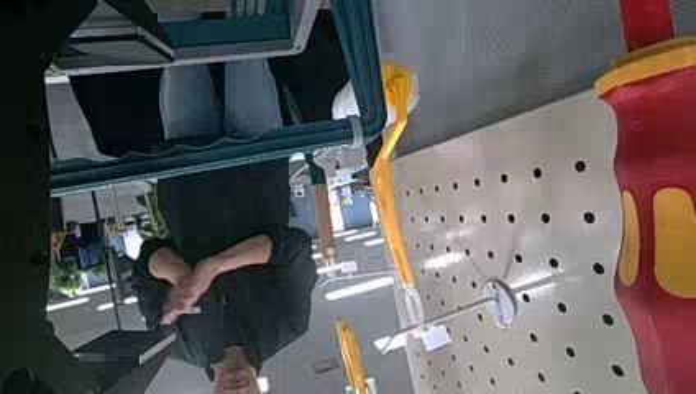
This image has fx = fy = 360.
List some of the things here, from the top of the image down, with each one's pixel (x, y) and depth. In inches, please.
teal plastic basket: [353, 18], 6.9 in
white pegboard: [531, 202], 9.1 in
metal pegboard hook: [499, 299], 10.7 in

